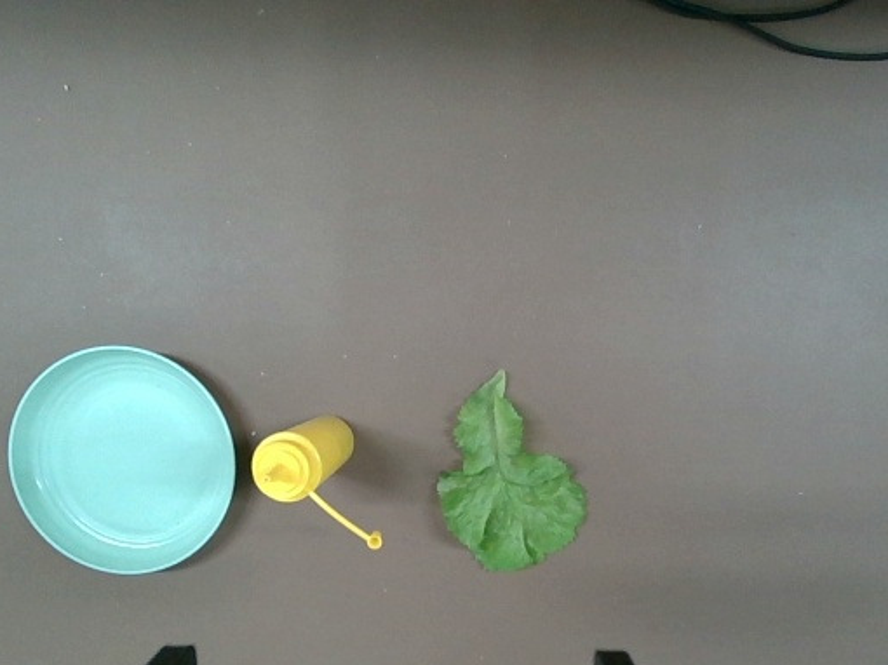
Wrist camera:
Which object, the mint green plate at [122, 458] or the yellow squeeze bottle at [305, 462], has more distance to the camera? the mint green plate
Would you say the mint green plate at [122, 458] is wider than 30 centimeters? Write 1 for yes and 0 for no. 0
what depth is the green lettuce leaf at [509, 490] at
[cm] 57.7 centimeters
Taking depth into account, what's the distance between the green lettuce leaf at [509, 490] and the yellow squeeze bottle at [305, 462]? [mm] 201 millimeters
